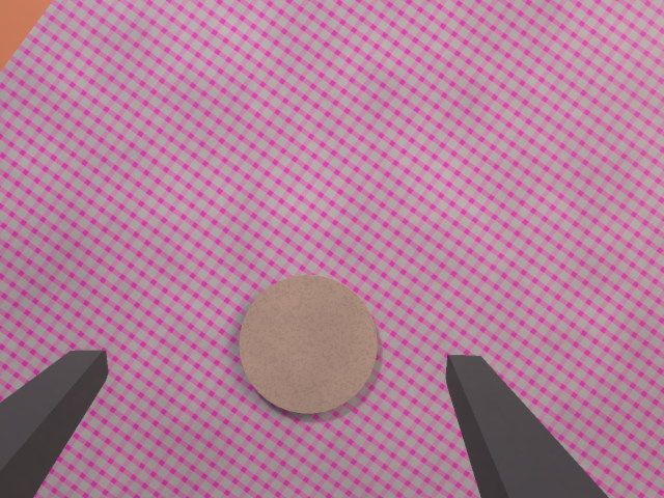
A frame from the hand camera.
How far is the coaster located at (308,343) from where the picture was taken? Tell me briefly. Roughly 39.3 centimetres.
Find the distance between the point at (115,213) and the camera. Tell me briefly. Looks like 39.8 centimetres.
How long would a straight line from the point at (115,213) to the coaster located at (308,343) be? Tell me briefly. About 15.1 centimetres.
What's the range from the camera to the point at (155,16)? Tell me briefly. It's about 40.0 centimetres away.
